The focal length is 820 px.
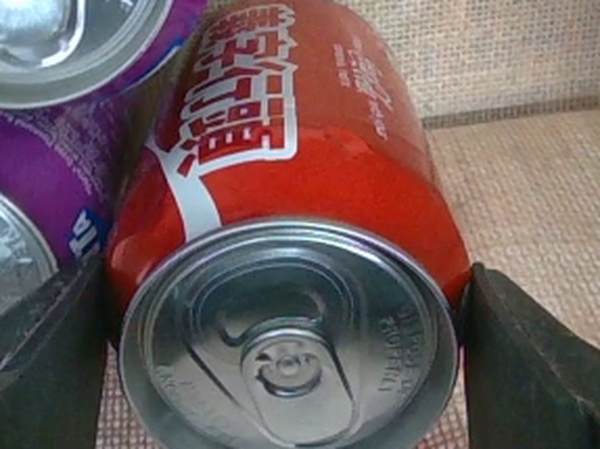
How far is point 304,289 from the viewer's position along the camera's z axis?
0.397ft

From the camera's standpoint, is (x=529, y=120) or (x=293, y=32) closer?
(x=293, y=32)

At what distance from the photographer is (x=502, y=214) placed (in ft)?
0.73

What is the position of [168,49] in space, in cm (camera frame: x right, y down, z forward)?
(-2.2, -2.9, 13.3)

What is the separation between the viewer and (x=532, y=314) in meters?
0.12

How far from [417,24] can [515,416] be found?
0.16m

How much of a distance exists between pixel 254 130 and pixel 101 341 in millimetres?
43

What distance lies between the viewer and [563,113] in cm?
25.2

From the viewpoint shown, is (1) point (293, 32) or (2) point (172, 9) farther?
(1) point (293, 32)

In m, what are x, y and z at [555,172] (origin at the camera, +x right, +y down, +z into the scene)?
(0.073, -0.015, 0.233)

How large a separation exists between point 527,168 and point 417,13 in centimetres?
5.5

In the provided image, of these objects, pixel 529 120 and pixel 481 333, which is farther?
pixel 529 120

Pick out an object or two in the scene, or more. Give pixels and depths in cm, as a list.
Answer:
- red can (295,186): 11.8 cm

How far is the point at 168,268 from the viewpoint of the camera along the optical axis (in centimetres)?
11.8

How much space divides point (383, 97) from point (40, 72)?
0.06 metres

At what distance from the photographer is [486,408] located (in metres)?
0.12

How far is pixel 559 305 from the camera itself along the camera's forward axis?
0.20 meters

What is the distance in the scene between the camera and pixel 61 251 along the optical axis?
0.14m
